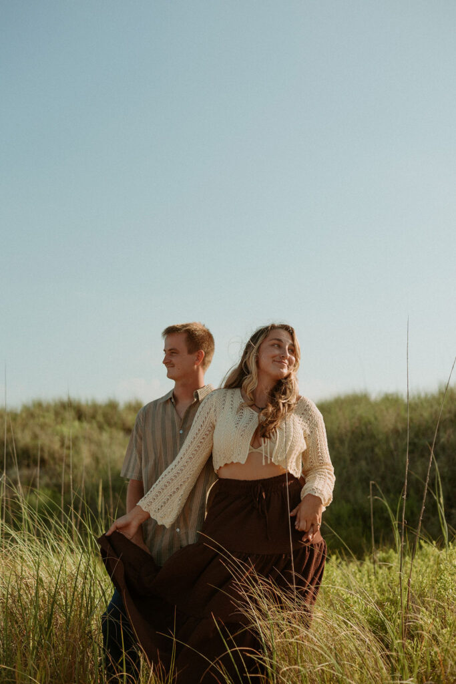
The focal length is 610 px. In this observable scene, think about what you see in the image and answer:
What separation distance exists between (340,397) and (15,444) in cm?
806

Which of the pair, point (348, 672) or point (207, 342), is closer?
point (348, 672)

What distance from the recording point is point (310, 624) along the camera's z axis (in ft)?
10.3

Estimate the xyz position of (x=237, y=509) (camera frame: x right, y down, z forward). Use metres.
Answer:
(0.05, 0.91, 3.29)

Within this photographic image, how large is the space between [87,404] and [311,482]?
1350cm

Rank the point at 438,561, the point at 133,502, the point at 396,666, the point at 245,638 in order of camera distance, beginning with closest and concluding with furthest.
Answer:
the point at 396,666, the point at 245,638, the point at 133,502, the point at 438,561

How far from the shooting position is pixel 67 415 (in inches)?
632

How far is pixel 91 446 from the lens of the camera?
1435cm

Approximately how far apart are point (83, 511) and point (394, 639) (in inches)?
417

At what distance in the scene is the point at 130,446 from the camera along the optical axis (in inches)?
159

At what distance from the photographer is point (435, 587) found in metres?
3.97

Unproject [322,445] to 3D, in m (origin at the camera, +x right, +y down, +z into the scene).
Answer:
(0.55, 0.59, 3.49)

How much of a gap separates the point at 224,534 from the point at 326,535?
5.22 meters

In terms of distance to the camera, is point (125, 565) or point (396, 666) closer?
point (396, 666)

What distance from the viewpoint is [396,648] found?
2.70 m

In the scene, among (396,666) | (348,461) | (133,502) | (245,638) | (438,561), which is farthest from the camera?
(348,461)

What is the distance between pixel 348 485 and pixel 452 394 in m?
3.13

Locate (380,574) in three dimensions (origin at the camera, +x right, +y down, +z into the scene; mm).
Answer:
(1432, 2179, 5684)

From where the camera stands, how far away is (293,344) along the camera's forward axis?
364 cm

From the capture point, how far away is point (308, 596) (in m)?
3.30

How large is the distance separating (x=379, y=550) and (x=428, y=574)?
3400 mm

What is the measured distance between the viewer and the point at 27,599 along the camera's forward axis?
3943 mm

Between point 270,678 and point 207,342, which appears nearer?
point 270,678
